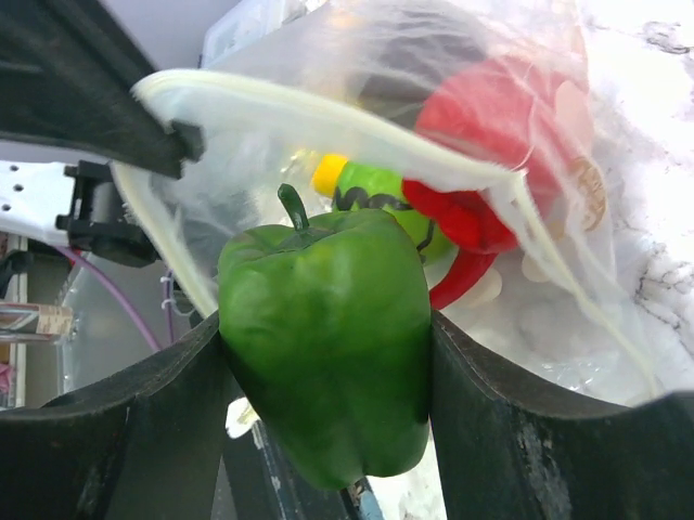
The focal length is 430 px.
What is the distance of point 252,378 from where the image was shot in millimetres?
117

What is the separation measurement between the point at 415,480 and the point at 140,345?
441 mm

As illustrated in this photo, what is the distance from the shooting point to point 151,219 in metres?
0.139

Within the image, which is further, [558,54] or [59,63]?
[558,54]

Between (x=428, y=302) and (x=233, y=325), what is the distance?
0.056 meters

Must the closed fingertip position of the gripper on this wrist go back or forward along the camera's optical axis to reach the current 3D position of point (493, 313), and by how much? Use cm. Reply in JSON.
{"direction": "forward", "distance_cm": 10.2}

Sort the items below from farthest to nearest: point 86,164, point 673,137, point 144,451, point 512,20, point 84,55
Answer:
point 86,164
point 512,20
point 673,137
point 84,55
point 144,451

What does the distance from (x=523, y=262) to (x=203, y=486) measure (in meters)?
0.203

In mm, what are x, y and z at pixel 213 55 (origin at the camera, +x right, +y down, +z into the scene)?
(-154, -232, 474)

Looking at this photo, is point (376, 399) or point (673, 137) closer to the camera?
point (376, 399)

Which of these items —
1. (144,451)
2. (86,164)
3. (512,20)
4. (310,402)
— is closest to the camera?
(144,451)

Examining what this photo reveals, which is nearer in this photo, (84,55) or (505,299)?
(84,55)

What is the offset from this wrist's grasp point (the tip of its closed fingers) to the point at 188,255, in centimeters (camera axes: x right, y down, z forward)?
(-5.1, -2.2, 0.1)

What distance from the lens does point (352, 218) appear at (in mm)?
131

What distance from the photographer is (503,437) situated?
0.228 feet

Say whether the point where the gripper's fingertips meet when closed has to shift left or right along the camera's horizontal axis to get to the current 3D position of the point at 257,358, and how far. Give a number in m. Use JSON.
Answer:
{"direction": "left", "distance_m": 0.018}

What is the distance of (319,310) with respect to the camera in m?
0.110

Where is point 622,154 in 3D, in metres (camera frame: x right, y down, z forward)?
(0.142, -0.056, 0.219)

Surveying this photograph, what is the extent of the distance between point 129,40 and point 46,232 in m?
0.319

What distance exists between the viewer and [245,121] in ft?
0.351

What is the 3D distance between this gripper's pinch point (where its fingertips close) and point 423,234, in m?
0.095

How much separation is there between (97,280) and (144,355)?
10.08 inches

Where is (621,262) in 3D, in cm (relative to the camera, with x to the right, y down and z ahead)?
(13.6, 0.0, 21.0)

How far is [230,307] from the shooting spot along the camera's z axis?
0.114 m

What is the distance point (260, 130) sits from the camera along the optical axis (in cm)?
10.9

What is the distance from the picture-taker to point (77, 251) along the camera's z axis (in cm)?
41.7

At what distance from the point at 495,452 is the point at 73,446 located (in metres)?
0.065
